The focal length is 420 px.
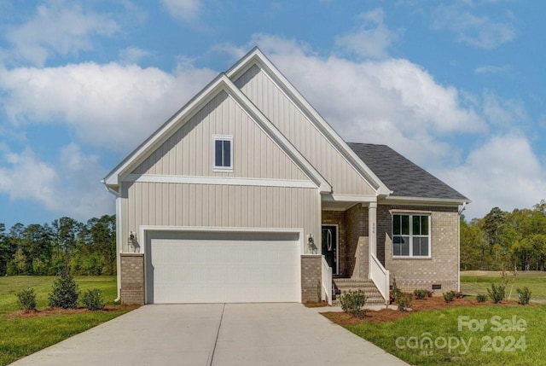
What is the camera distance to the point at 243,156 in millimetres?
13617

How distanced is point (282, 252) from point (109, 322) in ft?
18.9

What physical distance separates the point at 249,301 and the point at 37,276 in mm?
28542

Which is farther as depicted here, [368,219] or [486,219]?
[486,219]

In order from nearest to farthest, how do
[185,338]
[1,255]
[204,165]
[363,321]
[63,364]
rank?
[63,364]
[185,338]
[363,321]
[204,165]
[1,255]

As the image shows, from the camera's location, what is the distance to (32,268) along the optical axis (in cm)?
3825

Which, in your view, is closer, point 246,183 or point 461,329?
point 461,329

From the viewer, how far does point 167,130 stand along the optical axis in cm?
1299

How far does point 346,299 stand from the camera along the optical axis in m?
10.8

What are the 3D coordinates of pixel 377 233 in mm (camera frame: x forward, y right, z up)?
(15906, 3930, -1893)

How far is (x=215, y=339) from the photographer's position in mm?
7883

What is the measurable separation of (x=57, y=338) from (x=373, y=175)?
10857 mm

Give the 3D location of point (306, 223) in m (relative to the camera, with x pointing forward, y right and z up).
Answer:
(13.80, 1.10, -1.31)

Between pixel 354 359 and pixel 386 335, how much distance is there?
1.97 m

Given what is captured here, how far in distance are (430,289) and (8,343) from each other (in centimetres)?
1385

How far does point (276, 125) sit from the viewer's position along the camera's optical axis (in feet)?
50.7

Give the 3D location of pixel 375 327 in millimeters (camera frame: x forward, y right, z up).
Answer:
(9117, 2216, -3108)

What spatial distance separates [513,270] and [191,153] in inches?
455

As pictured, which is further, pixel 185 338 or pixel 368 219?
pixel 368 219

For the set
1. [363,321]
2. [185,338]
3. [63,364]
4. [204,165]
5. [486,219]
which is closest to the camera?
[63,364]

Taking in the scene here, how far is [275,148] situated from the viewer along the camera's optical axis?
544 inches

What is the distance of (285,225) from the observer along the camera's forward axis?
537 inches

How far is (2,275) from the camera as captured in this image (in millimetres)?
38469
